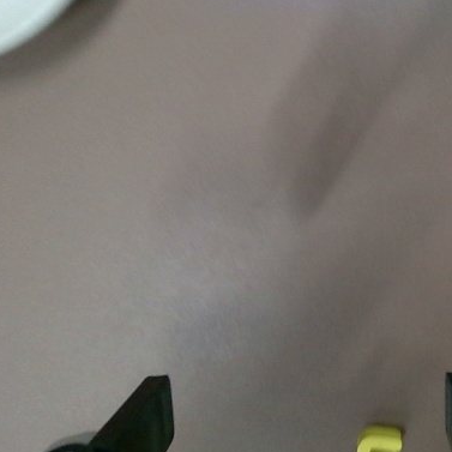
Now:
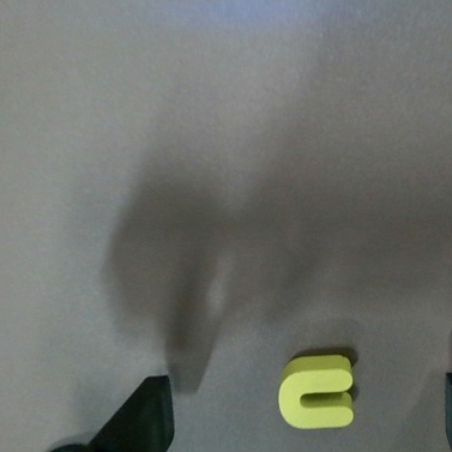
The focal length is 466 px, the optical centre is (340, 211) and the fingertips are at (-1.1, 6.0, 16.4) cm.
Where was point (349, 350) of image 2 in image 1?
[401, 426]
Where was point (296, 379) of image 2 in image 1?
[368, 440]
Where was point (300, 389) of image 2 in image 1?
[369, 446]
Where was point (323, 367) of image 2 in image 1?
[384, 434]
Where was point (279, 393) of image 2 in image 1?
[357, 447]
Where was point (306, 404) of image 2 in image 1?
out of view
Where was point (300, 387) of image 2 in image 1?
[370, 445]
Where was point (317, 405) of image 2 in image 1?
out of view
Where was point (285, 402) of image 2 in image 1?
out of view
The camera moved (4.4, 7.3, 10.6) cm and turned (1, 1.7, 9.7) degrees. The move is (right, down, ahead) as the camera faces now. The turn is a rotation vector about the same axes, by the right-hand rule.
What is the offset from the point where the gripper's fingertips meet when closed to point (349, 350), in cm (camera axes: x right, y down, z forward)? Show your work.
In image 1: (401, 426)
Lens distortion: small
With the camera's turn undone = (401, 426) rotated by (-1, -1.7, -9.7) degrees = (424, 423)
Disparity in x = 424 - 349 = 75 px
Pixels from centre = 424 - 340 = 84 px
Depth = (focal length * move right - pixels from centre * move ahead) / disparity = (466 * 4.4 - 84 * 10.6) / 75 = (2050.4 - 890.4) / 75 = 1160 / 75 = 15.5 cm
Right of the camera = (x - centre x) * depth / focal length = (349 - 340) * 15.5 / 466 = 0.3 cm
Down from the camera = (y - centre y) * depth / focal length = (350 - 211) * 15.5 / 466 = 4.6 cm
Offset = (right, down, depth) - fingertips = (0.3, 4.6, 15.5) - (-1.1, 6.0, 16.4) = (1.4, -1.4, -0.9) cm
Is that point where the fingertips would close? maybe
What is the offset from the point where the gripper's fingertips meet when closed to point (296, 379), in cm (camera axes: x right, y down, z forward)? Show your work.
In image 1: (368, 440)
Lens distortion: small
With the camera's turn undone = (368, 440) rotated by (-1, -1.7, -9.7) degrees = (393, 443)
Disparity in x = 393 - 296 = 97 px
Pixels from centre = 393 - 340 = 53 px
Depth = (focal length * move right - pixels from centre * move ahead) / disparity = (466 * 4.4 - 53 * 10.6) / 97 = (2050.4 - 561.8) / 97 = 1488.6 / 97 = 15.3 cm
Right of the camera = (x - centre x) * depth / focal length = (296 - 340) * 15.3 / 466 = -1.4 cm
Down from the camera = (y - centre y) * depth / focal length = (379 - 211) * 15.3 / 466 = 5.5 cm
Offset = (right, down, depth) - fingertips = (-1.4, 5.5, 15.3) - (-1.1, 6.0, 16.4) = (-0.3, -0.5, -1.1) cm
Is that point where the fingertips would close? yes
